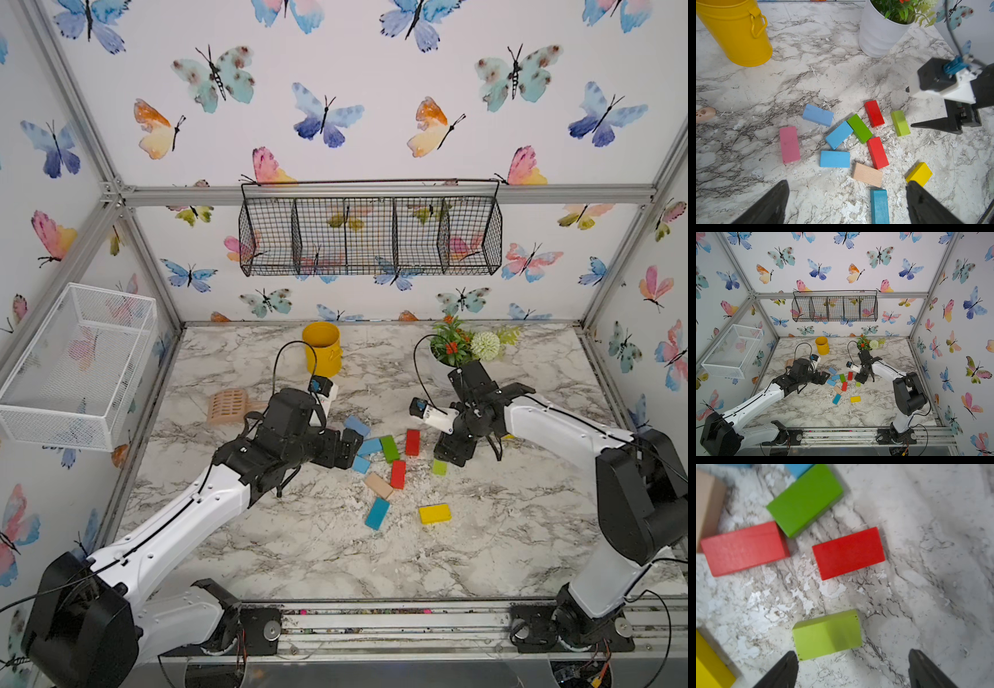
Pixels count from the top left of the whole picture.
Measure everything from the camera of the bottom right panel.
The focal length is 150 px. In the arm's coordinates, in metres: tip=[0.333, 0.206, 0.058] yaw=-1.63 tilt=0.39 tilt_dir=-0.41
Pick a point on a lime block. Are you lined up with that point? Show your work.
Lime block: pixel (827, 634)
Spot straight below the gripper: (844, 630)
Offset right in the image ≈ -0.015 m
Offset up in the image ≈ -0.003 m
Image right, in the arm's axes = (cos(yaw), sin(yaw)) = (cos(-1.63), sin(-1.63)) = (-0.059, -0.998)
Image up, in the arm's axes = (-sin(yaw), cos(yaw)) = (0.998, -0.059)
Move = offset right × image right + offset up × image up = -0.015 × (-0.059, -0.998) + (-0.003) × (0.998, -0.059) = (-0.002, 0.015) m
New position = tip + move = (0.333, 0.206) + (-0.002, 0.015) = (0.331, 0.221) m
Length of the move = √((-0.002)² + 0.015²) = 0.015 m
Lined up (within 0.02 m)? 0.015 < 0.02, so yes
